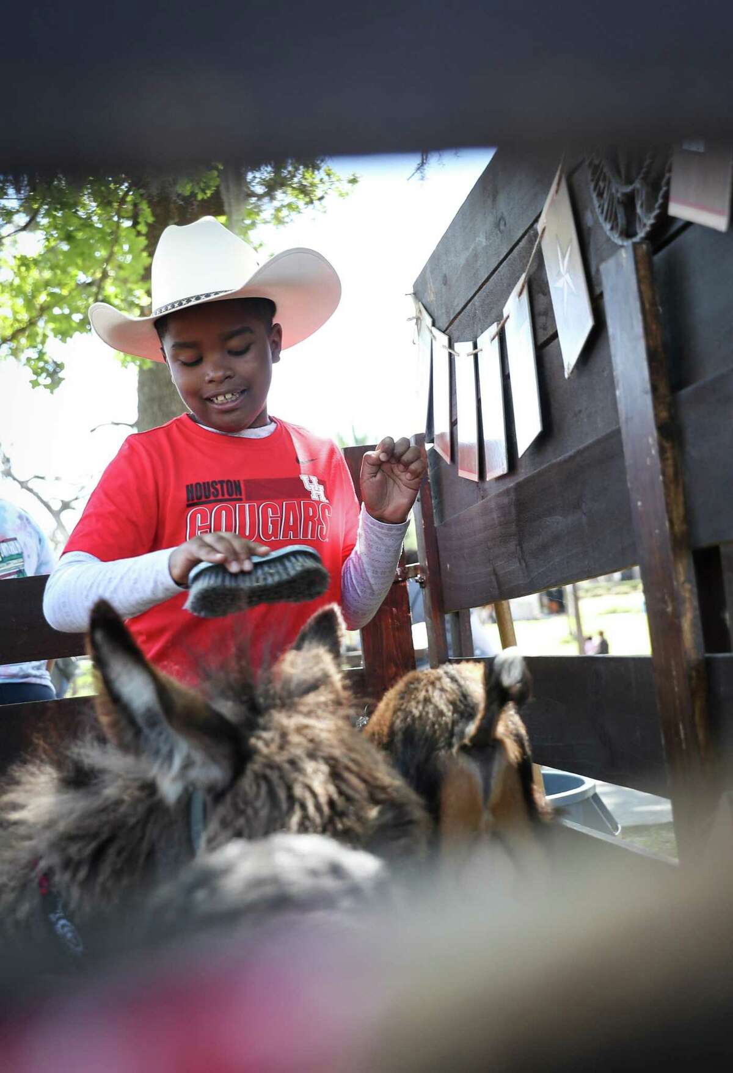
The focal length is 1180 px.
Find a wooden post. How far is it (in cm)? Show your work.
Pixel: (661, 534)
Endpoints: (627, 247), (696, 856)
Span in pixels = sqrt((696 - 627)^2 + (856 - 247)^2) = 613 px
Physical span ≈ 71.5 cm
Depth = focal length * physical span / span in pixels = 1180 * 71.5 / 613 = 137.6 cm
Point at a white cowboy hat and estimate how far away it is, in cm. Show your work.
Pixel: (218, 280)
Endpoints: (89, 308), (336, 276)
Span in pixels = sqrt((336 - 89)^2 + (308 - 276)^2) = 249 px
Physical span ≈ 37.9 cm
Depth = focal length * physical span / span in pixels = 1180 * 37.9 / 249 = 179.6 cm
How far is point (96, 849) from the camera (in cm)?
111.6
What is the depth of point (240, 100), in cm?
78.7
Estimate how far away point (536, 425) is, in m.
1.890
